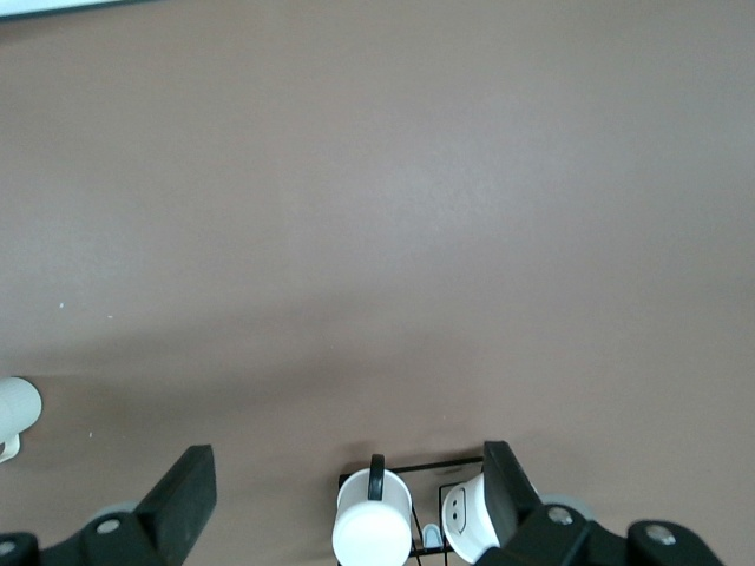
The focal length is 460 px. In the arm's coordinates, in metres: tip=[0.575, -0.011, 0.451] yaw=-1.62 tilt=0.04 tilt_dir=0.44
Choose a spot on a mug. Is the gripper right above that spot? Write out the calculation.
Mug: at (467, 525)
Spot straight below the gripper: (375, 300)
Offset right in the picture ≈ 0.105 m
Offset up in the picture ≈ -0.244 m
Picture right, in the arm's axes = (cos(yaw), sin(yaw)) = (cos(-1.62), sin(-1.62)) = (-0.049, -0.999)
Picture up, in the arm's axes = (-sin(yaw), cos(yaw)) = (0.999, -0.049)
Move = offset right · picture right + offset up · picture up = 0.105 · (-0.049, -0.999) + (-0.244) · (0.999, -0.049) = (-0.249, -0.093) m
Goal = tip + move = (0.575, -0.011) + (-0.249, -0.093) = (0.326, -0.104) m
Distance to move = √((-0.249)² + (-0.093)²) = 0.266 m
Lined up (within 0.02 m)? 0.266 ≥ 0.02, so no
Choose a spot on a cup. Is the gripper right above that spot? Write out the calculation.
Cup: at (373, 527)
Spot straight below the gripper: (375, 300)
Offset right in the picture ≈ -0.002 m
Offset up in the picture ≈ -0.230 m
Picture right, in the arm's axes = (cos(yaw), sin(yaw)) = (cos(-1.62), sin(-1.62)) = (-0.049, -0.999)
Picture up, in the arm's axes = (-sin(yaw), cos(yaw)) = (0.999, -0.049)
Move = offset right · picture right + offset up · picture up = -0.002 · (-0.049, -0.999) + (-0.230) · (0.999, -0.049) = (-0.230, 0.013) m
Goal = tip + move = (0.575, -0.011) + (-0.230, 0.013) = (0.345, 0.002) m
Distance to move = √((-0.230)² + 0.013²) = 0.230 m
Lined up (within 0.02 m)? 0.230 ≥ 0.02, so no
